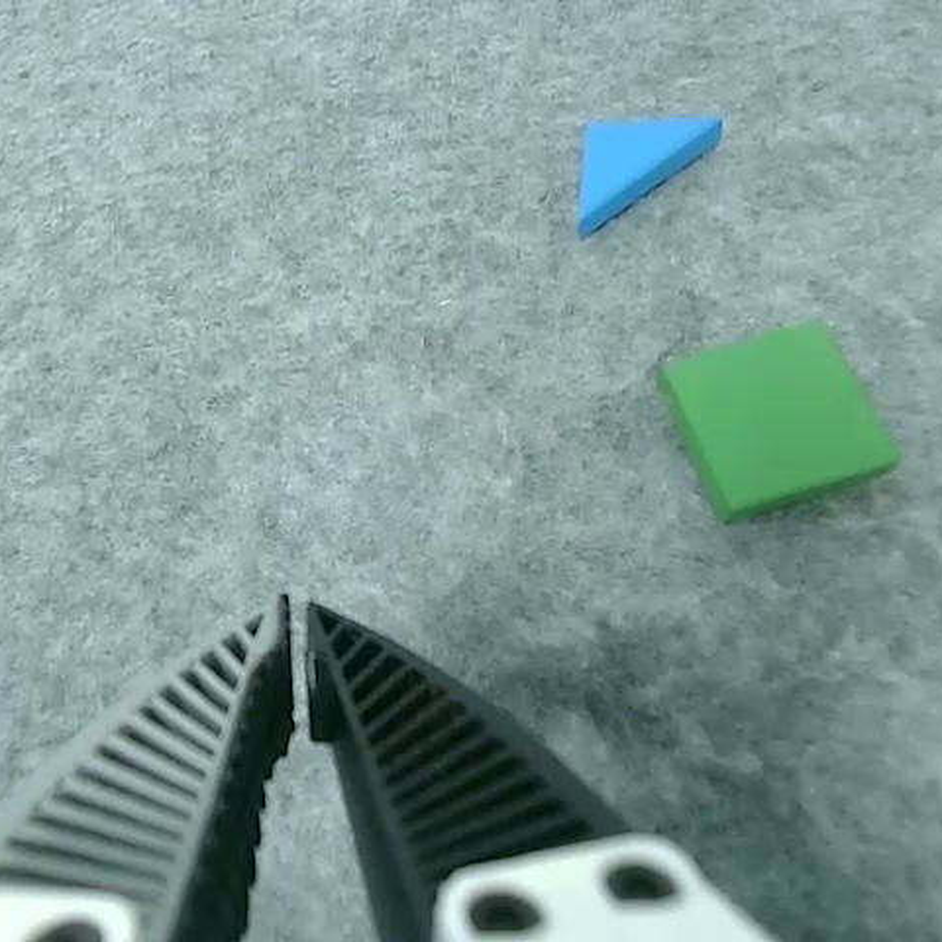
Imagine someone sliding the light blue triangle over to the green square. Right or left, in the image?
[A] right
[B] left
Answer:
[A] right
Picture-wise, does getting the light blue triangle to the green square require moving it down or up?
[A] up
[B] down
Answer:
[B] down
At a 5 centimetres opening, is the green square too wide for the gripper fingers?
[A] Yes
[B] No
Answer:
[B] No
